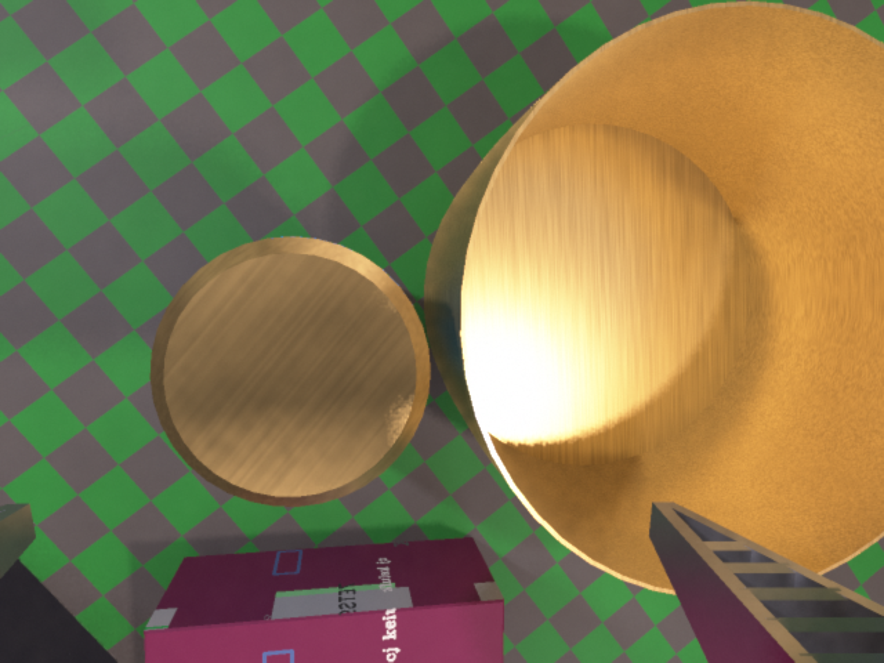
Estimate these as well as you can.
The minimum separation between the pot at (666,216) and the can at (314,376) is 1.0 centimeters.
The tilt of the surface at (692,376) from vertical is 90°.
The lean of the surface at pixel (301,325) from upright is 90°.
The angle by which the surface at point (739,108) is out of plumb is 3°.
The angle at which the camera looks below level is 79°.
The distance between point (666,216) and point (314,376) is 20.2 centimeters.
